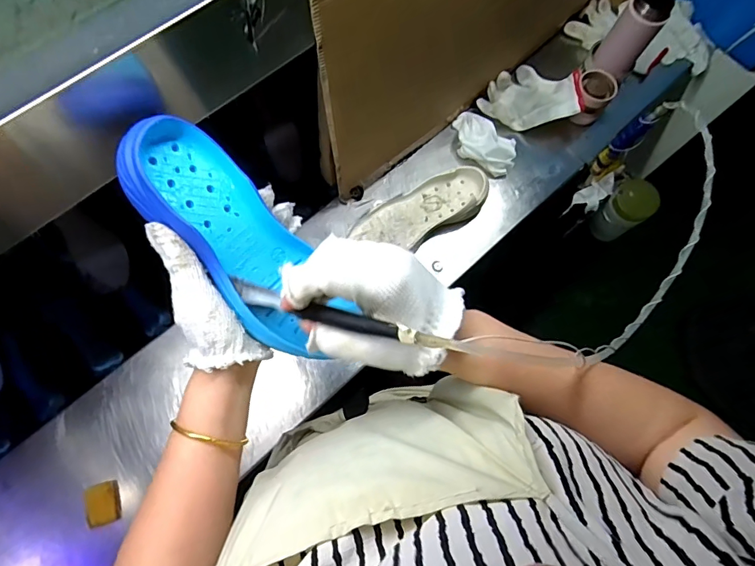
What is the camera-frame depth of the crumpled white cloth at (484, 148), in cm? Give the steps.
Edges: (452, 124), (514, 162)
Physical size parallel to the image plane ≈ 12.5 cm
Size in the image = √((514 − 452)² + (162 − 124)²) = 73 px
Focal length ≈ 450 px
Depth = focal length × physical size / size in the image = 450 × 12.5 / 73 = 77.1 cm
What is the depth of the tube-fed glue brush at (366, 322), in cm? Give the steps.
Edges: (234, 286), (471, 352)
Physical size parallel to the image plane ≈ 17.4 cm
Size in the image = √((471 − 234)² + (352 − 286)²) = 246 px
Depth = focal length × physical size / size in the image = 450 × 17.4 / 246 = 31.8 cm
